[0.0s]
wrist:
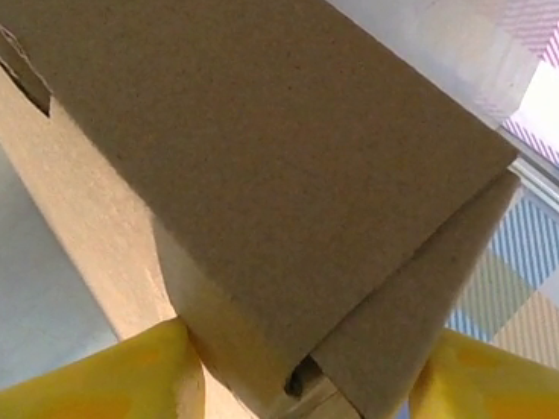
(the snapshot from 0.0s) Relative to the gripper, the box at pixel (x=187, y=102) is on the left.
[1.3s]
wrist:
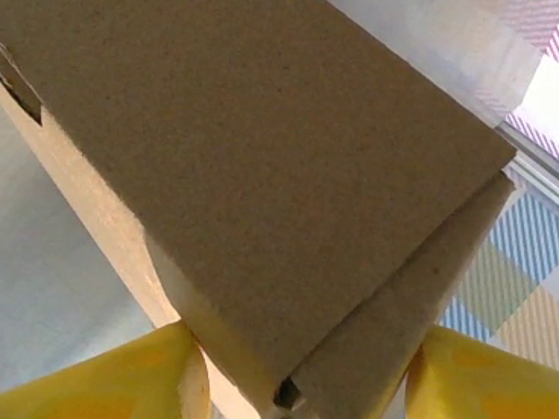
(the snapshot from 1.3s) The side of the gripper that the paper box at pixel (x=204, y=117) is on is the left.
